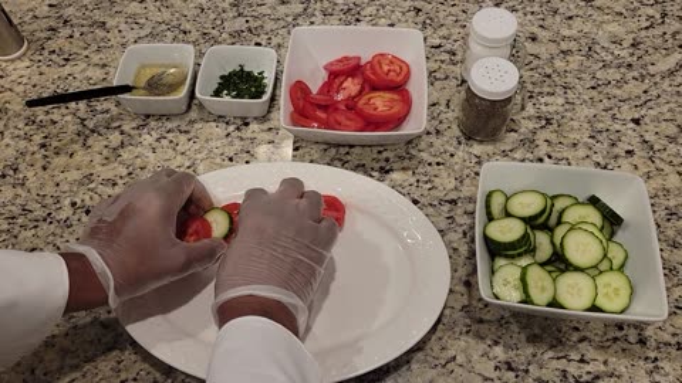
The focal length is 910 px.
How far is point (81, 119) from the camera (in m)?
0.993
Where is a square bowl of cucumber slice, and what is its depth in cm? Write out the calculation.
Pixel: (569, 243)
Opposite edges: (476, 204), (664, 284)
Size in the image = sqrt((664 - 476)^2 + (284 - 204)^2) = 204 px
Real size ≈ 18.4 cm
Depth = focal length * real size / size in the image = 910 * 18.4 / 204 = 82.1 cm
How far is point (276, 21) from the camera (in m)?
1.068
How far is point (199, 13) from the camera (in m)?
1.080
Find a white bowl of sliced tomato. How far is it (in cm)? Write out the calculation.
Pixel: (354, 85)
Opposite edges: (282, 85), (426, 85)
Size in the image = 426 - 282 = 144 px
Real size ≈ 15.3 cm
Depth = focal length * real size / size in the image = 910 * 15.3 / 144 = 96.7 cm
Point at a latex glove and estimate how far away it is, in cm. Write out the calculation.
Pixel: (147, 236)
Opposite edges: (97, 275), (205, 189)
Size in the image = sqrt((205 - 97)^2 + (275 - 189)^2) = 138 px
Real size ≈ 12.1 cm
Depth = focal length * real size / size in the image = 910 * 12.1 / 138 = 79.8 cm
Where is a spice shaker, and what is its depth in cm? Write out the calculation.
Pixel: (489, 98)
Opposite edges: (478, 139), (500, 58)
Size in the image = sqrt((500 - 478)^2 + (139 - 58)^2) = 84 px
Real size ≈ 8.2 cm
Depth = focal length * real size / size in the image = 910 * 8.2 / 84 = 88.8 cm
